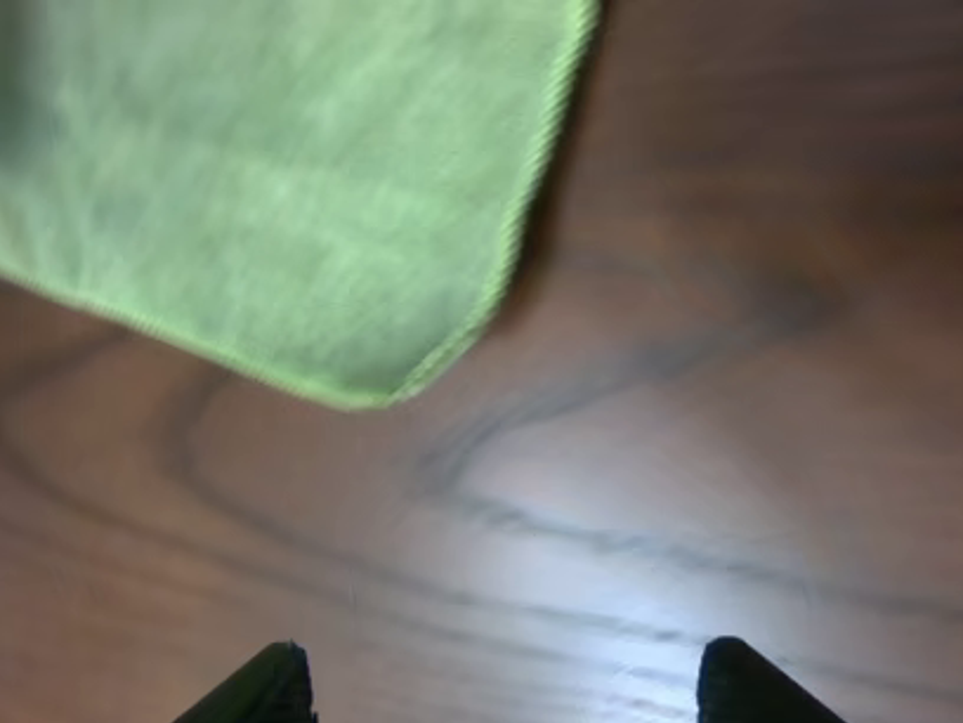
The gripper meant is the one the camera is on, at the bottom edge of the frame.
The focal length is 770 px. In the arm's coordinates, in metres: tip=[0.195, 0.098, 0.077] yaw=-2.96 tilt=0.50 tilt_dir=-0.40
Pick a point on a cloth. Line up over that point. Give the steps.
Cloth: at (241, 168)
Going straight down, the gripper lands at: (660, 515)
Error right in the image ≈ -0.119 m
Error up in the image ≈ 0.085 m
Image right, in the arm's axes = (cos(yaw), sin(yaw)) = (cos(-2.96), sin(-2.96)) = (-0.984, -0.181)
Image up, in the arm's axes = (-sin(yaw), cos(yaw)) = (0.181, -0.984)
Move = error right × image right + error up × image up = -0.119 × (-0.984, -0.181) + 0.085 × (0.181, -0.984) = (0.132, -0.062) m
New position = tip + move = (0.195, 0.098) + (0.132, -0.062) = (0.327, 0.036) m
Distance to move = √(0.132² + (-0.062)²) = 0.146 m
Lined up to begin with (within 0.02 m)? 0.146 ≥ 0.02, so no
